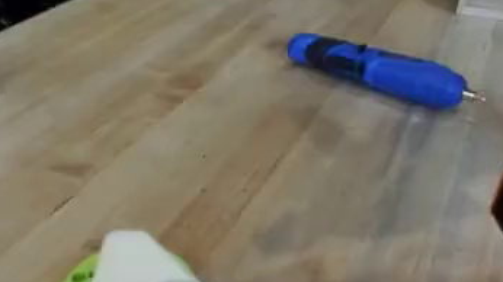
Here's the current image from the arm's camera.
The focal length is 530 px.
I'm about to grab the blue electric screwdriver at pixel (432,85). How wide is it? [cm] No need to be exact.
Looks like 4 centimeters.
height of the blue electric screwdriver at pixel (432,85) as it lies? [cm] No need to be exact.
I'd say 4 centimeters.
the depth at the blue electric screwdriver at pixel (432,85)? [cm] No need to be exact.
I'd estimate 54 centimeters.
